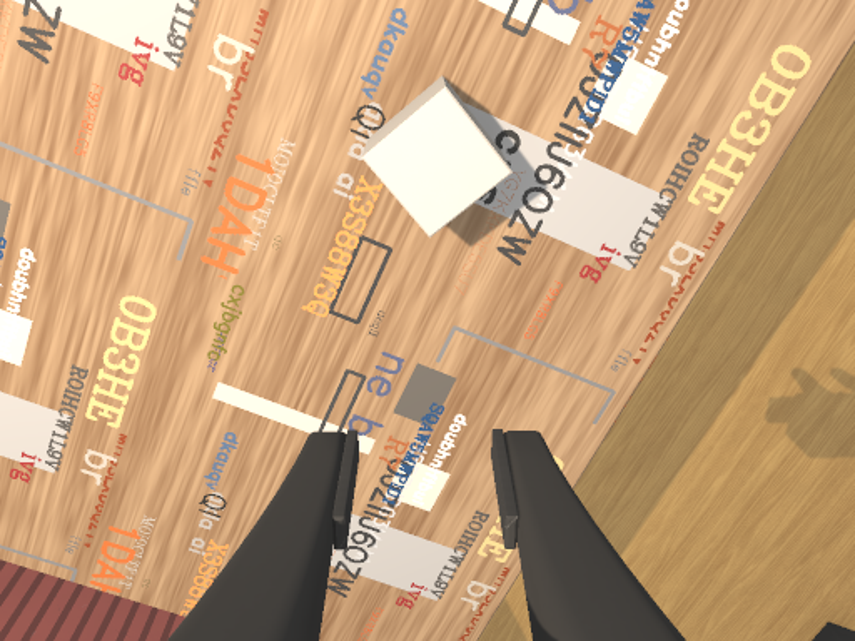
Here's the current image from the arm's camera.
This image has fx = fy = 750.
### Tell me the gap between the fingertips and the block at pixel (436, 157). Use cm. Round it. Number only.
24

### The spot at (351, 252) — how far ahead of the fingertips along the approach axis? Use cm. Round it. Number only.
29

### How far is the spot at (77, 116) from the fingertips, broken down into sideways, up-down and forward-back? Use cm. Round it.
left 17, up 0, forward 29

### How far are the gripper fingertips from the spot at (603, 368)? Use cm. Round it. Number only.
34

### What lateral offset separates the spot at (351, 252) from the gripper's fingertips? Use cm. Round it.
left 4

